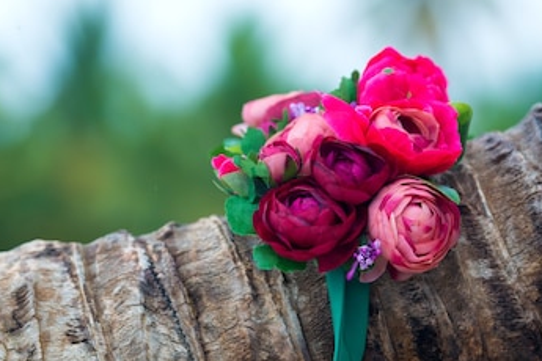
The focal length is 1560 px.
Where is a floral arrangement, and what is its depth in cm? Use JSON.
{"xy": [351, 173], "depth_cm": 86.6}
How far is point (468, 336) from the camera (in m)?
0.852
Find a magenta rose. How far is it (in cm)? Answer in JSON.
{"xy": [308, 223], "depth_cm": 85.8}
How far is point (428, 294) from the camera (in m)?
0.858
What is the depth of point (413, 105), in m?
0.880
